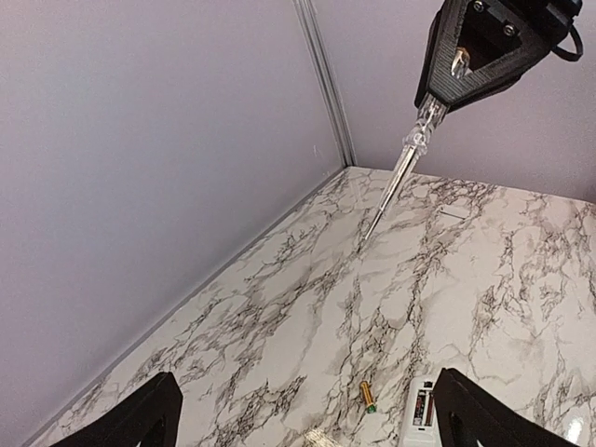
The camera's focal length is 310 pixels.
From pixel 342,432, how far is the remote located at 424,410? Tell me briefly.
My estimate is 10.0 cm.
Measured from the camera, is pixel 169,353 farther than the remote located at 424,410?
Yes
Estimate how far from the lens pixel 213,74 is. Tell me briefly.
Estimated at 58.7 cm.
